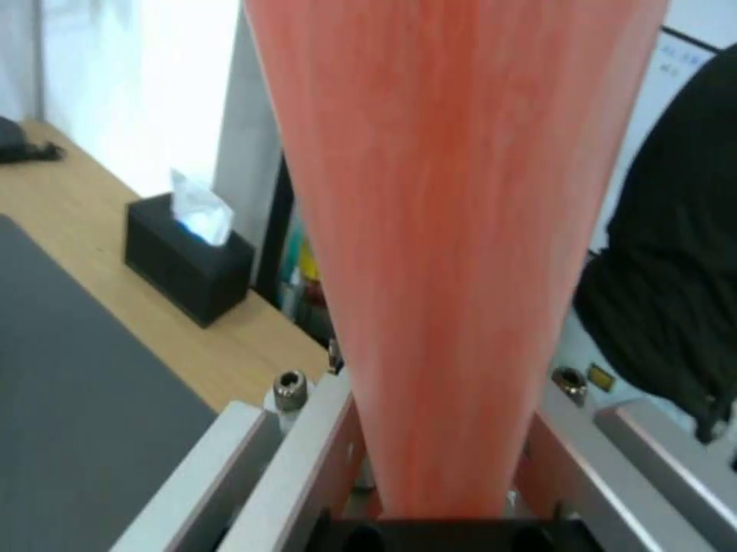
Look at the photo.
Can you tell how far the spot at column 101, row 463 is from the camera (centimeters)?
~45.0 cm

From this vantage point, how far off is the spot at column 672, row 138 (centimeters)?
~73.0 cm

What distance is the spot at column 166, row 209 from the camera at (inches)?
~27.4 in

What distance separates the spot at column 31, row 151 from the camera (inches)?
~31.0 in

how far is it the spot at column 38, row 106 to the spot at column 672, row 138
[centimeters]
~145.5 cm

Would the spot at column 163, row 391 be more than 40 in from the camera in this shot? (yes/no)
no

